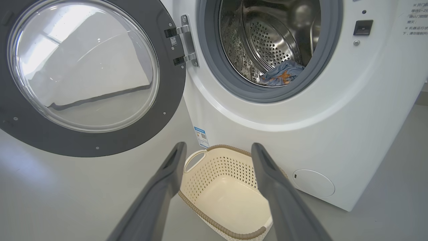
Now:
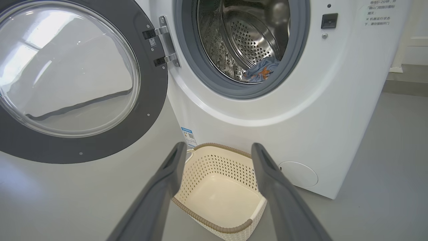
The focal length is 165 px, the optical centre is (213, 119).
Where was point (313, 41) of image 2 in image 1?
[343, 47]
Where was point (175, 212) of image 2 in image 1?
[186, 212]
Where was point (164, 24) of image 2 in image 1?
[186, 23]
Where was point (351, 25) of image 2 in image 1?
[388, 34]
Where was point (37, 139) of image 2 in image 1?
[57, 132]
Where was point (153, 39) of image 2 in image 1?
[174, 38]
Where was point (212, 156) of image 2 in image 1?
[225, 158]
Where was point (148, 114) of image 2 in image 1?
[164, 113]
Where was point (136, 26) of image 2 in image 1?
[159, 24]
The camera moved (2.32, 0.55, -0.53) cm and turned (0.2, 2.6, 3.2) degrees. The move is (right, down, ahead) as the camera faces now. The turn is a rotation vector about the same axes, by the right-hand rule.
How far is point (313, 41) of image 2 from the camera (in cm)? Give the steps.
Match in image 1: (343, 47)
Lens distortion: too large to triangulate
Depth: about 27.4 cm
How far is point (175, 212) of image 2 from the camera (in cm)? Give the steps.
Match in image 1: (186, 212)
Lens distortion: small
Corrected for the turn = (186, 212) rotated by (-0.2, -2.6, -3.2) degrees = (184, 215)
Parallax in x = 184 - 175 = 9 px, too small to triangulate
Depth: about 50.9 cm
